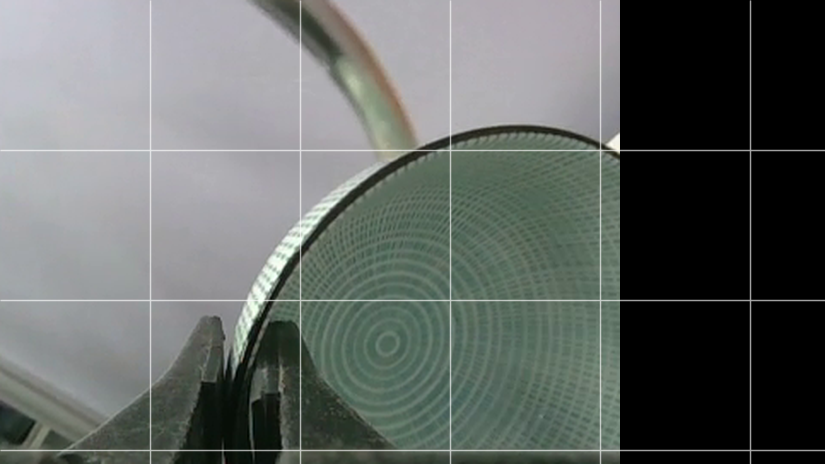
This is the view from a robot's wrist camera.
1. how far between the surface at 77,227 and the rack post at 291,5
56.0 centimeters
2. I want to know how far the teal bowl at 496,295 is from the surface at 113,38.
48.4 centimeters
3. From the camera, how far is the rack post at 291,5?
16.7 centimeters
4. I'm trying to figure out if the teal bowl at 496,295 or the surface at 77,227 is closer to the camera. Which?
the teal bowl at 496,295
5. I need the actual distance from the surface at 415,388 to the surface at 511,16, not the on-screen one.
42.6 centimeters
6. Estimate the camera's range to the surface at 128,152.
62.4 centimeters
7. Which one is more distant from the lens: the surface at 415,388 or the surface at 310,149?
the surface at 310,149
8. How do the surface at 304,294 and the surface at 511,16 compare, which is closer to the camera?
the surface at 304,294
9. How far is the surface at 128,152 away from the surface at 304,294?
50.9 centimeters
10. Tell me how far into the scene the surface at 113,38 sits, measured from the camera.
56.9 centimeters
